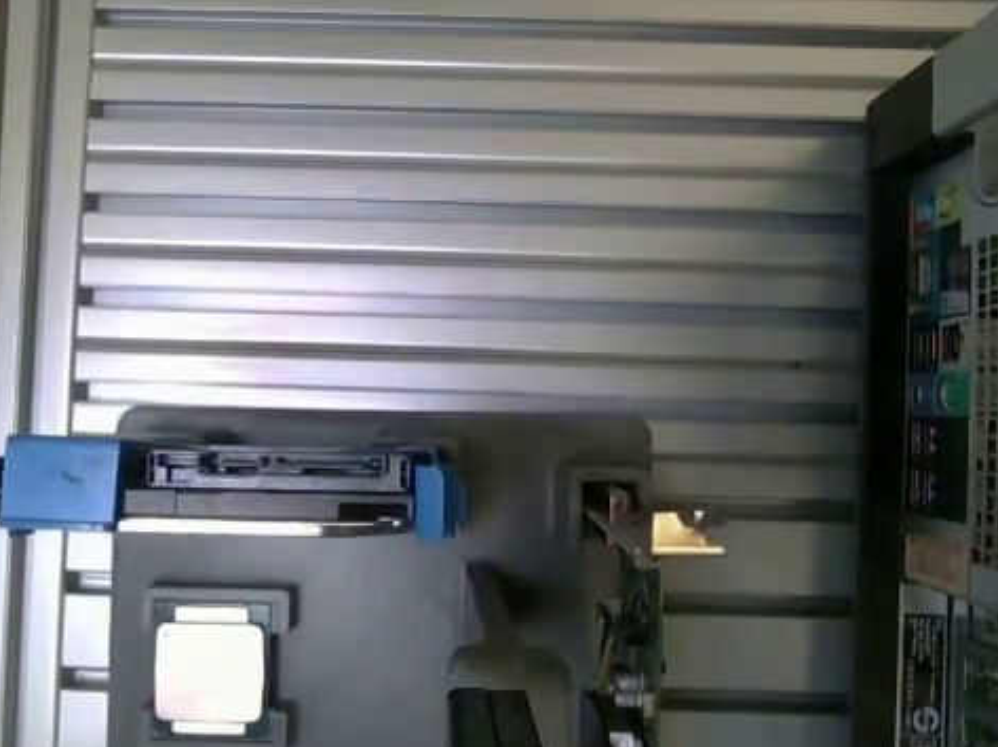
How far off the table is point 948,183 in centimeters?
4 cm
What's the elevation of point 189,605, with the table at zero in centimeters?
2 cm
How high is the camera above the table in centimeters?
34 cm
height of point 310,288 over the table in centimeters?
0 cm
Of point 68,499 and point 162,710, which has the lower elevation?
Point 162,710
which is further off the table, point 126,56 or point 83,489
Point 83,489
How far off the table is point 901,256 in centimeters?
2 cm
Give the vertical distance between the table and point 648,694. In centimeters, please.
8 cm
